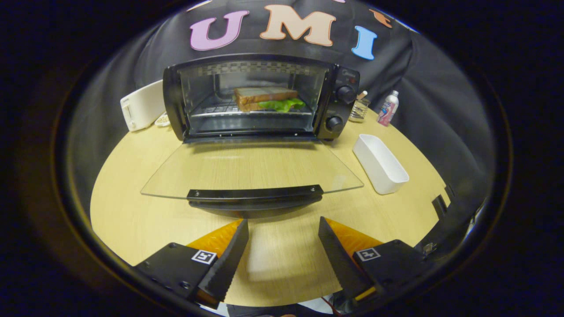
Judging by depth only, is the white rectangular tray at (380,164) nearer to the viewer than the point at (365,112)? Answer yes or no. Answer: yes
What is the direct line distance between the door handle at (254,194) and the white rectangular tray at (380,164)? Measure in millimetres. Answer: ~193 mm
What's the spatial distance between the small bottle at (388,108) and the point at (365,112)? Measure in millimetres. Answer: ~136 mm
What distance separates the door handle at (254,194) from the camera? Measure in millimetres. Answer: ~124 mm
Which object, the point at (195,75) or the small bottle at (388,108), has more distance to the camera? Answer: the small bottle at (388,108)
